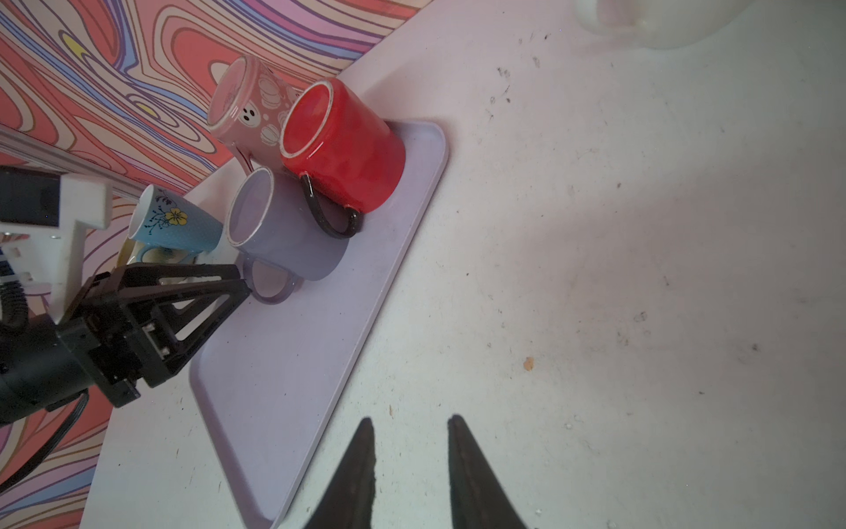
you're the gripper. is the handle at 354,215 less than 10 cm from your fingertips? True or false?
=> false
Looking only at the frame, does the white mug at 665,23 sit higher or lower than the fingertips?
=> higher
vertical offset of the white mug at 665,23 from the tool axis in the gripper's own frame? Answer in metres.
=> up 0.125
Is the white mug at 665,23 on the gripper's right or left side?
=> right
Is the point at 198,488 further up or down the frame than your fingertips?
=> down
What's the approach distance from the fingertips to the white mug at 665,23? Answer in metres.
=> 0.142
